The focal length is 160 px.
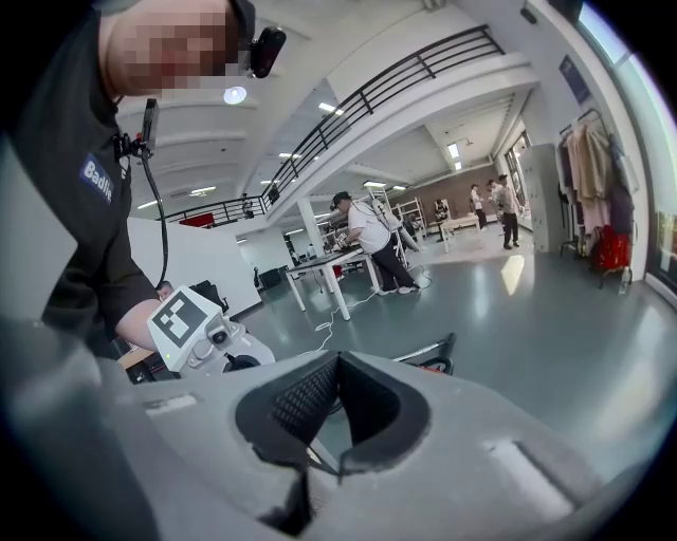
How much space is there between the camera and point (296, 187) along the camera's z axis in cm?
354.8

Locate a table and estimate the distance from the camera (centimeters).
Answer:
(339, 259), 168.4 centimeters

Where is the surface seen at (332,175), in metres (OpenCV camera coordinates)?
(-0.157, -1.948, 2.998)

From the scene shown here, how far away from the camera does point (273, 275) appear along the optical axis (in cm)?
603.3

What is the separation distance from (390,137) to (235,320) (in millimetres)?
4570

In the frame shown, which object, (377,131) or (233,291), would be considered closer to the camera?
(377,131)

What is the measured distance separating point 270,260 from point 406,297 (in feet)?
18.459

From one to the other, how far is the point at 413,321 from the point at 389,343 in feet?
1.075

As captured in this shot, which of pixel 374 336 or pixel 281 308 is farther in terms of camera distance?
pixel 281 308

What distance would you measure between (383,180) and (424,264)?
128.42 inches

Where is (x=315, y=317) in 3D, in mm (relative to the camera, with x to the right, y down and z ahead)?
(-330, 632, 2085)

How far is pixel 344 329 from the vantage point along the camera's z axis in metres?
1.591

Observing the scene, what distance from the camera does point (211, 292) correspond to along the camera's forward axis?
2.743m

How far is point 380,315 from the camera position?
5.327 feet

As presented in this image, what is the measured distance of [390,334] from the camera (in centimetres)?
127.1

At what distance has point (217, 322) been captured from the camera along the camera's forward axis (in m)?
0.161

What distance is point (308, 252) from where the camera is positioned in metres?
7.072

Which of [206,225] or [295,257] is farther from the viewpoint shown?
[295,257]
